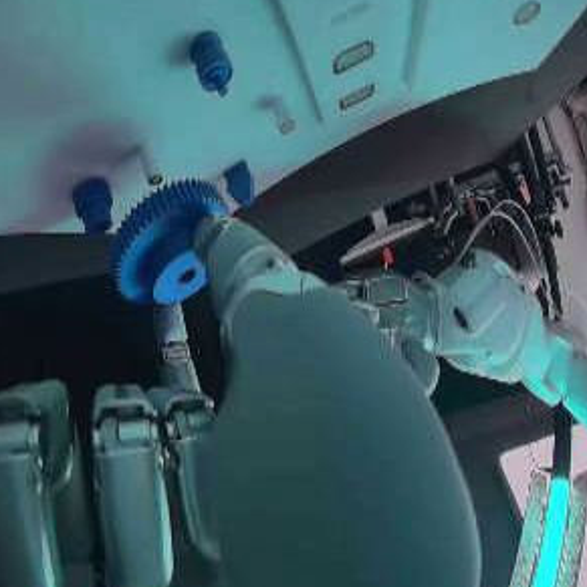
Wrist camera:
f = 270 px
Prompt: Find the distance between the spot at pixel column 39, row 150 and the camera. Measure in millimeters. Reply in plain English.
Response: 79 mm or so.

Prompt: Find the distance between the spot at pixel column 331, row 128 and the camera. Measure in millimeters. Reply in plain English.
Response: 202 mm or so.

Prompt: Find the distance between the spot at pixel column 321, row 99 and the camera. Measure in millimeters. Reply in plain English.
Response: 154 mm or so.

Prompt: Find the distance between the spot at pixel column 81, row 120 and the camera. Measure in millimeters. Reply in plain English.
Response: 84 mm or so.

